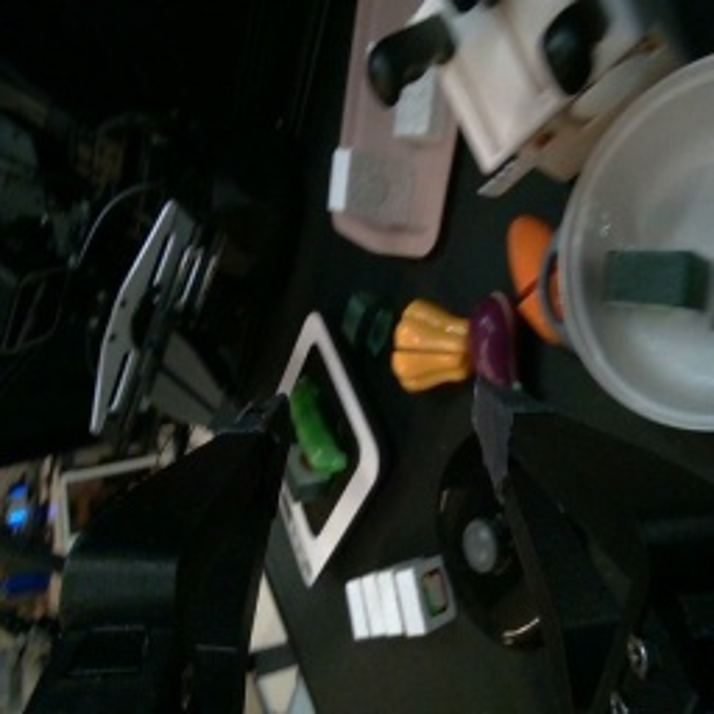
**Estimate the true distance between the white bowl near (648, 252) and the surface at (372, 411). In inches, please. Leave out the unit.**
9.8

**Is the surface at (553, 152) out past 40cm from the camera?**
no

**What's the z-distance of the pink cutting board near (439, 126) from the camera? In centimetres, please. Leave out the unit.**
35.5

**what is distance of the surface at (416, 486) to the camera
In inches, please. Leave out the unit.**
15.0

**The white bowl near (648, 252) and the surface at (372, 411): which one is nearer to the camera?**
white bowl near (648, 252)

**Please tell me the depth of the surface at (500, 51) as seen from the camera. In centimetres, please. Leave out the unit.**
18.8

